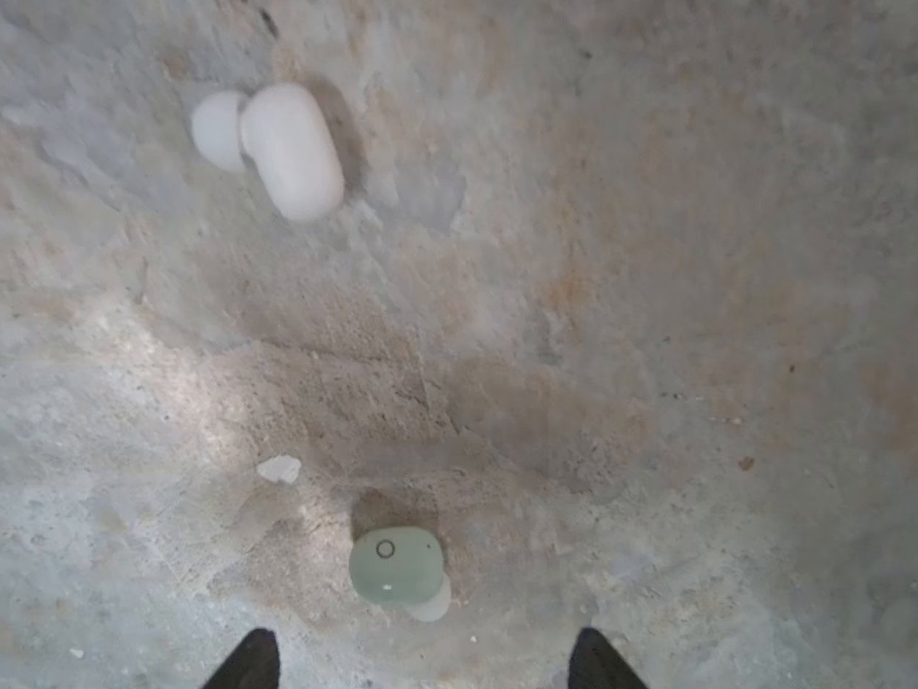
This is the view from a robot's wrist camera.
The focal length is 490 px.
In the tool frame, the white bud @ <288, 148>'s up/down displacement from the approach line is 8 centimetres up.
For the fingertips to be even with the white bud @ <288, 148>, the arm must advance 3 centimetres.
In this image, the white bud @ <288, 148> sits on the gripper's left.
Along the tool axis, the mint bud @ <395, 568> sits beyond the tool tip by 2 centimetres.
